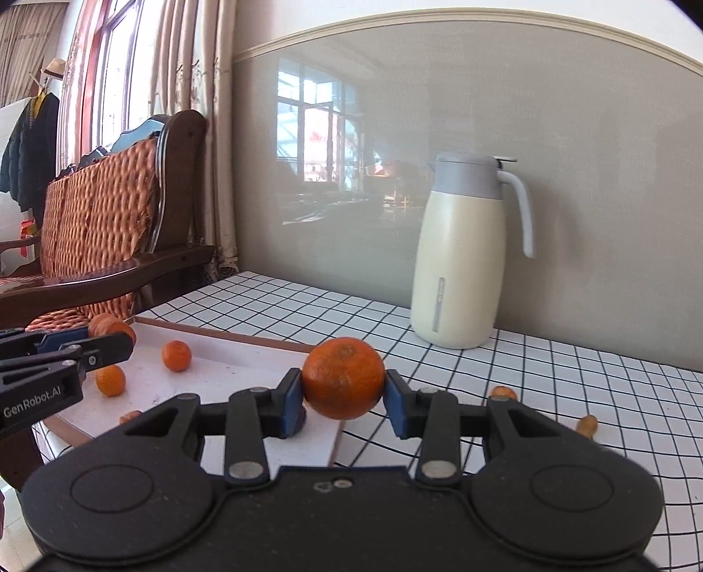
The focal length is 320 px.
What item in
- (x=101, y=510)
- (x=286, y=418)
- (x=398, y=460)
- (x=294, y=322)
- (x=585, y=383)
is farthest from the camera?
(x=294, y=322)

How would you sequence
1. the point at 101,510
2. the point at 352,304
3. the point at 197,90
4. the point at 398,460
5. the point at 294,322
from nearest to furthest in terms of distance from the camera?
1. the point at 101,510
2. the point at 398,460
3. the point at 294,322
4. the point at 352,304
5. the point at 197,90

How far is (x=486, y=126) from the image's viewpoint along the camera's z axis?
18.20 inches

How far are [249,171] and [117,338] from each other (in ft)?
2.19

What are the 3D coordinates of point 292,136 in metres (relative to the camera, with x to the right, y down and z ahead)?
(-0.111, -0.358, 0.654)

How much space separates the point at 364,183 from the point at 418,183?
108 mm

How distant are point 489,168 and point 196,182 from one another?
67.7cm

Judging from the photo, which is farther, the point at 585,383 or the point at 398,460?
the point at 585,383

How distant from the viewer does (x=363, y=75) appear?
1.751 feet

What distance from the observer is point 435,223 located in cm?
43.3

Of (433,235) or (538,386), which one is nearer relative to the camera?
(538,386)

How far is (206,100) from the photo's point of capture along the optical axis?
65.9cm

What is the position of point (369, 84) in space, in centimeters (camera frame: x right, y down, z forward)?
(5.2, -41.5, 53.5)

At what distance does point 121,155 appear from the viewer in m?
0.73

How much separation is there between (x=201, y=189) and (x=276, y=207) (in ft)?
0.69

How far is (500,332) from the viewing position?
51.3 cm

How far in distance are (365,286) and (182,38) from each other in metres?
0.85

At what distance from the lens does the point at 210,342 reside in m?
0.40

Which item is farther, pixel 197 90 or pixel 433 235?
pixel 197 90

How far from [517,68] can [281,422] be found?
0.61 m

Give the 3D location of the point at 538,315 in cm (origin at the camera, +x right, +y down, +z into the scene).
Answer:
(34.8, 2.8, 51.0)

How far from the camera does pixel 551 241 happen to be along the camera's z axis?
46.6 centimetres

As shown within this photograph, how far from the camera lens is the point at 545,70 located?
1.211 ft
